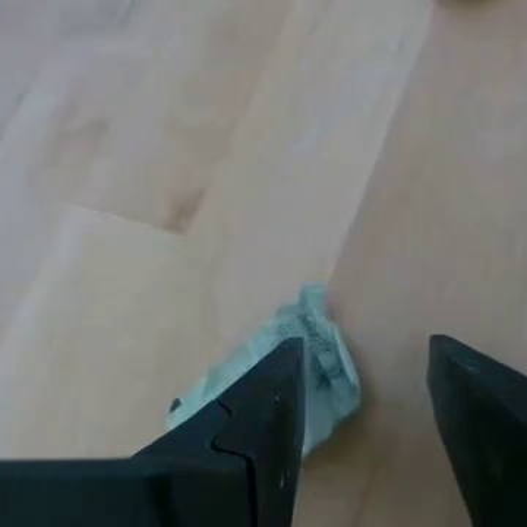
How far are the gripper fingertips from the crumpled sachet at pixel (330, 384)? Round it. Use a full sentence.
The straight-line distance between the gripper tips and the crumpled sachet at pixel (330, 384) is 1 cm.
